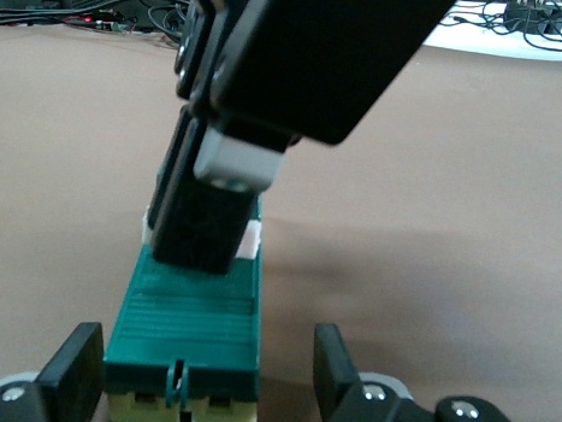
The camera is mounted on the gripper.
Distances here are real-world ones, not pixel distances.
dist the point at (x=290, y=332) to the point at (x=197, y=33): 111mm.
more distant: the point at (x=290, y=332) or the point at (x=486, y=109): The point at (x=486, y=109).
camera-to-point at (x=108, y=420) distance: 141mm.
the point at (x=255, y=72) vs the point at (x=197, y=33) nearer: The point at (x=255, y=72).
the point at (x=413, y=193) camera range: 276mm.
depth reading for the point at (x=276, y=68): 103mm.
